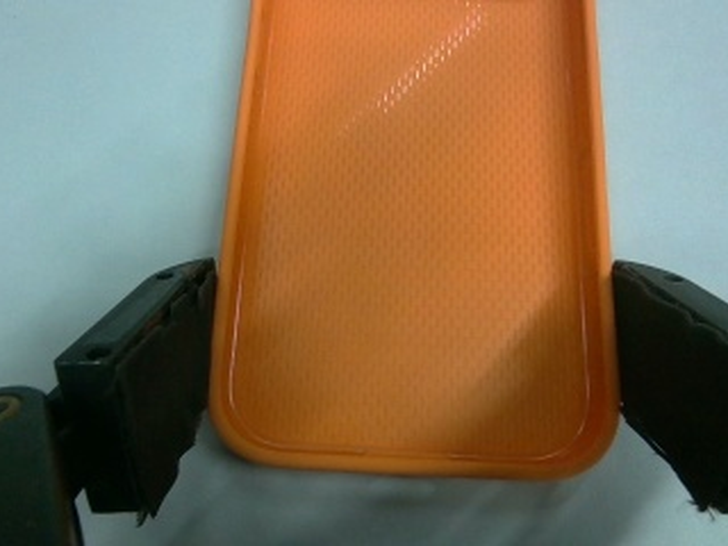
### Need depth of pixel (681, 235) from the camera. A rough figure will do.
0.11 meters.

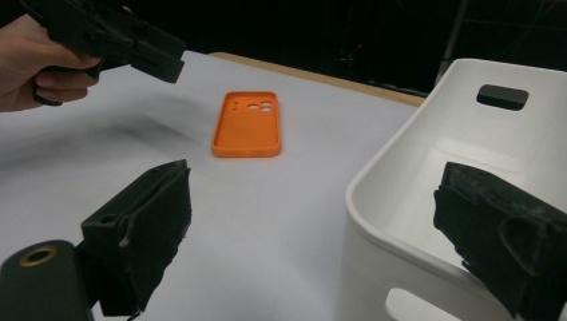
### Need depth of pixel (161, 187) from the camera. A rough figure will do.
0.08 meters.

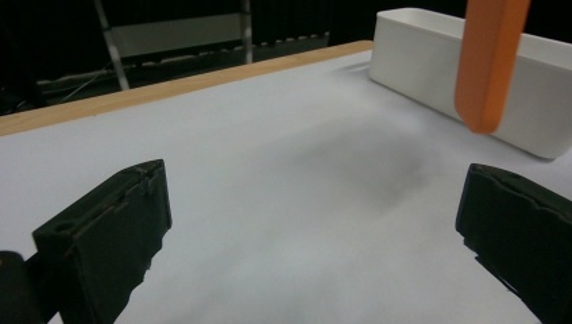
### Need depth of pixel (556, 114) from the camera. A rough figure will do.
0.29 meters.

